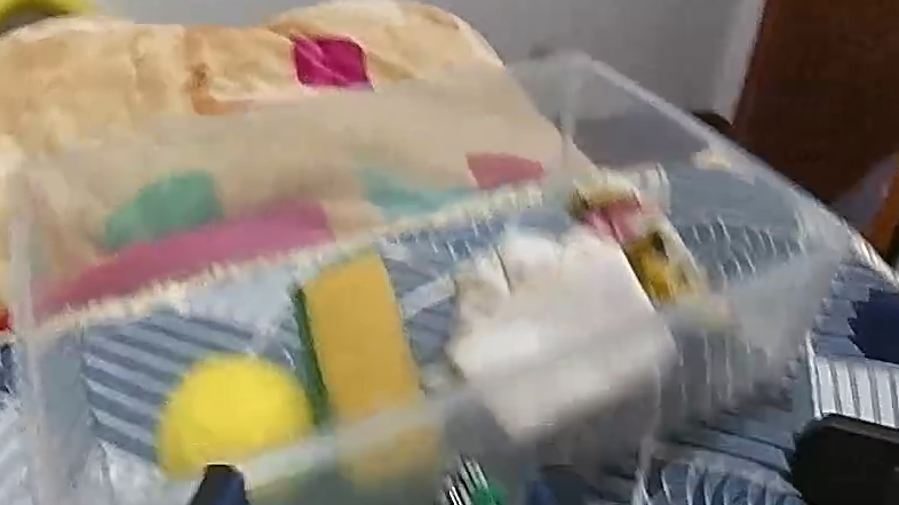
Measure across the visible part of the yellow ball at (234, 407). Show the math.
Real size ≈ 4.4 cm
Edge pixels: (157, 426), (304, 391)
Apparent size = √((304 - 157)² + (426 - 391)²) = 151 px
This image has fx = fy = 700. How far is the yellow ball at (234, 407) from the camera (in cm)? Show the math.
Depth = focal length × real size / apparent size = 700 × 4.4 / 151 = 20.4 cm
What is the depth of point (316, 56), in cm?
70.9
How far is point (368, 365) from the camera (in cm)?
19.7
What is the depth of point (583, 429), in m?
0.20
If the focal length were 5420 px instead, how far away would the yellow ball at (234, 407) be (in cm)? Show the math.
Depth = focal length × real size / apparent size = 5420 × 4.4 / 151 = 157.9 cm
